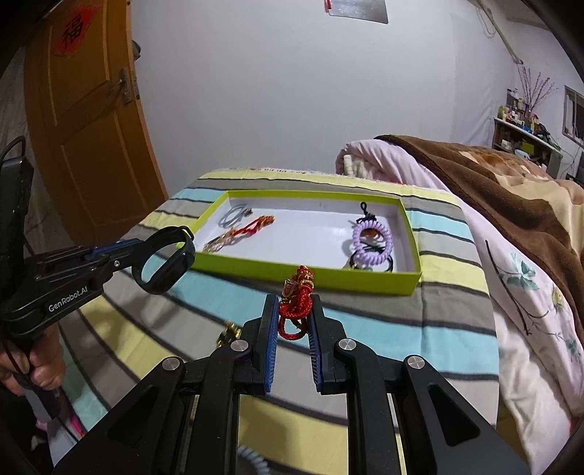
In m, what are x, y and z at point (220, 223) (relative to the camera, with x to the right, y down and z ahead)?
(-0.111, -0.036, 0.346)

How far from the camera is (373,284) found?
20.9 centimetres

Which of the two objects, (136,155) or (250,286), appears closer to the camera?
(250,286)

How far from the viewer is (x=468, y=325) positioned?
0.538 feet

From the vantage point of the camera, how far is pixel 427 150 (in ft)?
1.794

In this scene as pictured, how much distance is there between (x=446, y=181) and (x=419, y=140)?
19.3 centimetres

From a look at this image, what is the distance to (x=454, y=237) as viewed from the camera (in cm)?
26.4

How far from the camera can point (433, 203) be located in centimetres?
33.3

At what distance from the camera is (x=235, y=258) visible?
0.230 m

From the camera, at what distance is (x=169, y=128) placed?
1.075 m

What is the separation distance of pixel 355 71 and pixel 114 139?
137.4cm

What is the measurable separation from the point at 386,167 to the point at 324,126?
2.737 feet

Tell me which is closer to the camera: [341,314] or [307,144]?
[341,314]

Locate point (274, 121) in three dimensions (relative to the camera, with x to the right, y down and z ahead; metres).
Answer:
(-0.094, -0.718, 1.167)

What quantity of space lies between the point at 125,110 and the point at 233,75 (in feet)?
1.993

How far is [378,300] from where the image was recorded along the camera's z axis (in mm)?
212

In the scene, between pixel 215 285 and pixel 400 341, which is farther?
pixel 215 285
